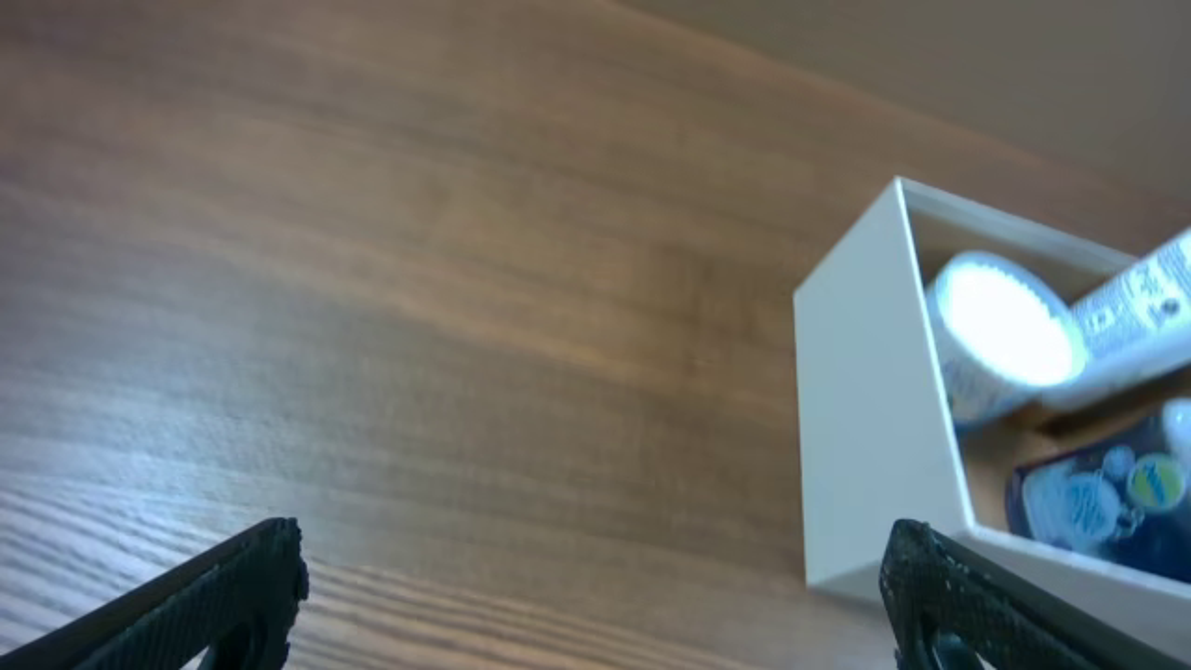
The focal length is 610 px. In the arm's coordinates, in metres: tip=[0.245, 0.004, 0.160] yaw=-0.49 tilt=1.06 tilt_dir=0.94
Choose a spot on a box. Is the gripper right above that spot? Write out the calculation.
Box: pixel (890, 471)
Spot straight below the gripper: (481, 661)
Gap right in the picture ≈ 0.156 m
Gap up in the picture ≈ 0.069 m
Picture right, in the arm's axes = (cos(yaw), sin(yaw)) = (cos(-0.49), sin(-0.49)) = (0.882, -0.471)
Picture up, in the arm's axes = (-sin(yaw), cos(yaw)) = (0.471, 0.882)
Move = gap right * picture right + gap up * picture up = 0.156 * (0.882, -0.471) + 0.069 * (0.471, 0.882) = (0.170, -0.013) m
New position = tip + move = (0.245, 0.004) + (0.170, -0.013) = (0.415, -0.009) m
Distance to move = sqrt(0.170^2 + (-0.013)^2) = 0.170 m
Lined up (within 0.02 m)? 0.170 >= 0.02, so no
